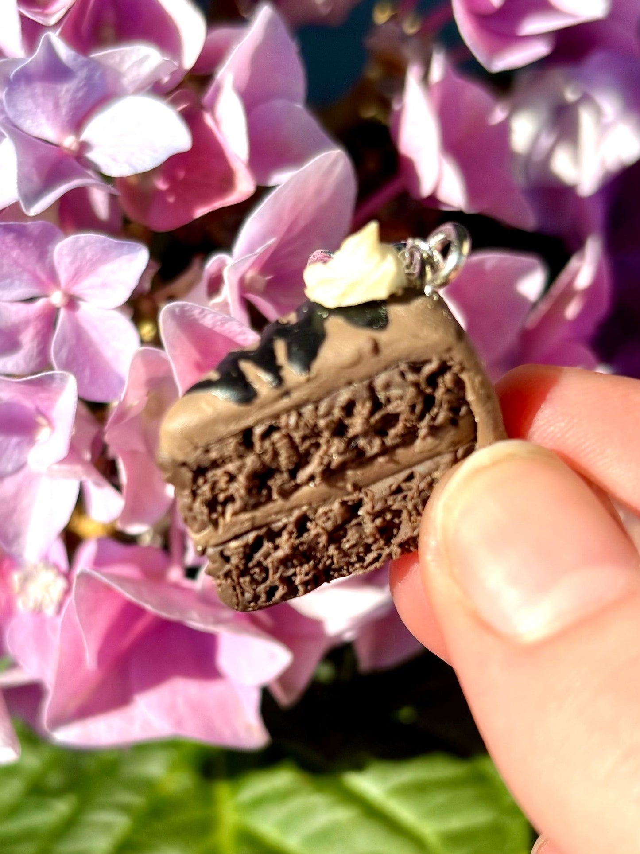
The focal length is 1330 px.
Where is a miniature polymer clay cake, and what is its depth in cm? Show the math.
Pixel: (329, 428)
Edges: (217, 585), (442, 257)
Apparent size = sqrt((442 - 217)**2 + (585 - 257)**2) = 398 px
Physical size ~ 3.2 cm
Depth = focal length * physical size / apparent size = 1330 * 3.2 / 398 = 10.7 cm
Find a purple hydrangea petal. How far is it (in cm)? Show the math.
Pixel: (142, 439)
Edges: (137, 533), (146, 347)
Apparent size = sqrt((146 - 137)**2 + (533 - 347)**2) = 186 px
Physical size ~ 1.6 cm
Depth = focal length * physical size / apparent size = 1330 * 1.6 / 186 = 11.4 cm
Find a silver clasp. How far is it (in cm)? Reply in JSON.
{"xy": [436, 256], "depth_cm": 11.3}
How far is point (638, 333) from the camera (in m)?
0.149
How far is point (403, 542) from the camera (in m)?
0.116
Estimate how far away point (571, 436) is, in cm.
13.1
